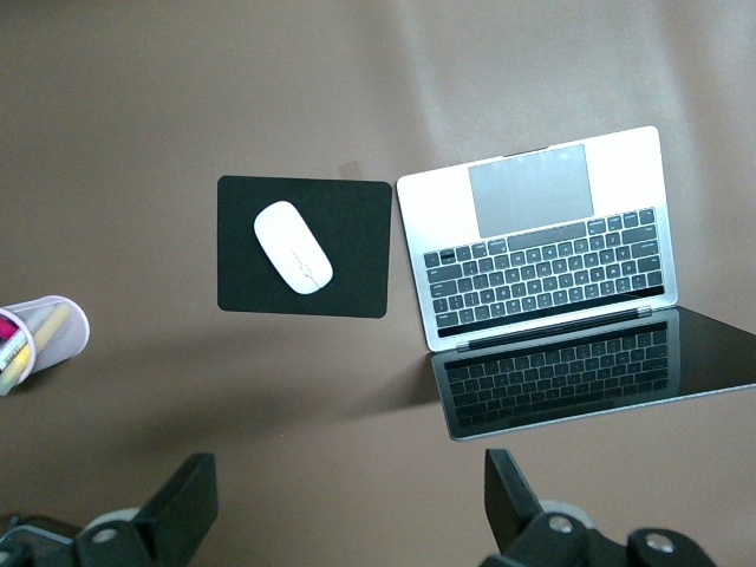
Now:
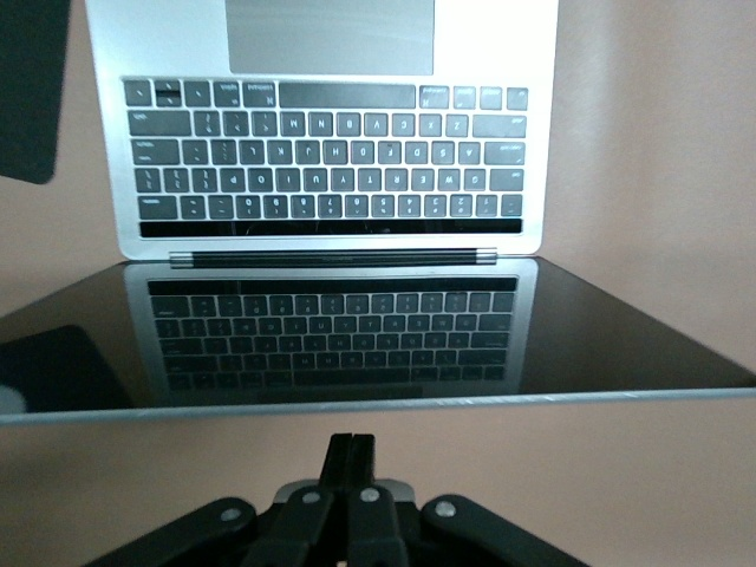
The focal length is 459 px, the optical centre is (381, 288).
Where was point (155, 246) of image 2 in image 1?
[448, 341]
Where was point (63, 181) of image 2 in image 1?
[393, 314]
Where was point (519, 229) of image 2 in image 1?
[662, 292]
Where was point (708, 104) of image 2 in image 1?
out of view
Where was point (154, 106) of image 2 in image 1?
[441, 265]
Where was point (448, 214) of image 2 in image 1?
[616, 291]
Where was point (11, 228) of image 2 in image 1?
[367, 345]
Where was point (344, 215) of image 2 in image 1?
[553, 304]
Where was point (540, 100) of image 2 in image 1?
[661, 214]
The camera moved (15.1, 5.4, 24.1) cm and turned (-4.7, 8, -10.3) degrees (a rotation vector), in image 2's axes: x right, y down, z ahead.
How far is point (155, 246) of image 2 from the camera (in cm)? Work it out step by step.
Match in image 1: (448, 341)
Lens distortion: small
Corrected for the turn = (448, 341) rotated by (4.7, -8, 10.3) degrees = (377, 308)
Shift in x = 377 − 155 = 222 px
Pixels from centre = 377 − 381 = -4 px
Depth = (focal length × move right − pixels from centre × move ahead) ÷ shift = (459 × 15.1 − (-4) × 24.1) ÷ 222 = (6930.9 − (-96.4)) ÷ 222 = 7027.3 ÷ 222 = 31.7 cm
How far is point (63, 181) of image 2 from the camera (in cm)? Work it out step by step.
Match in image 1: (393, 314)
Lens distortion: small
Corrected for the turn = (393, 314) rotated by (4.7, -8, 10.3) degrees = (328, 272)
Shift in x = 328 − 63 = 265 px
Pixels from centre = 328 − 381 = -53 px
Depth = (focal length × move right − pixels from centre × move ahead) ÷ shift = (459 × 15.1 − (-53) × 24.1) ÷ 265 = (6930.9 − (-1277.3)) ÷ 265 = 8208.2 ÷ 265 = 31.0 cm
